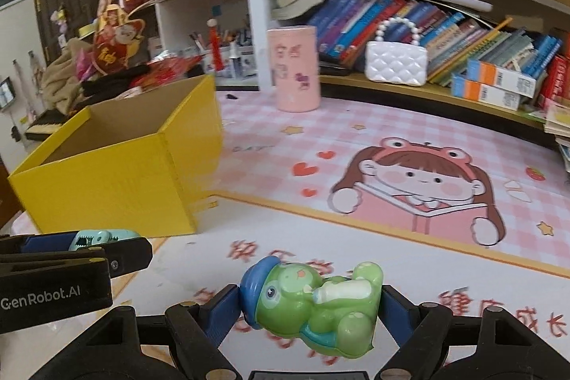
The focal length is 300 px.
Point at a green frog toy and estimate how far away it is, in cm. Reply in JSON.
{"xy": [332, 313], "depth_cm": 11.6}
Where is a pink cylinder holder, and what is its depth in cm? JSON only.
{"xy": [292, 45], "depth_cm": 44.3}
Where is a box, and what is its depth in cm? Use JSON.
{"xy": [513, 81], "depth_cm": 42.0}
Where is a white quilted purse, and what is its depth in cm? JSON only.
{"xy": [392, 61], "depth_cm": 50.2}
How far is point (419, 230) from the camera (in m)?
0.283
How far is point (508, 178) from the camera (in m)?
0.350
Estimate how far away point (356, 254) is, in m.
0.265
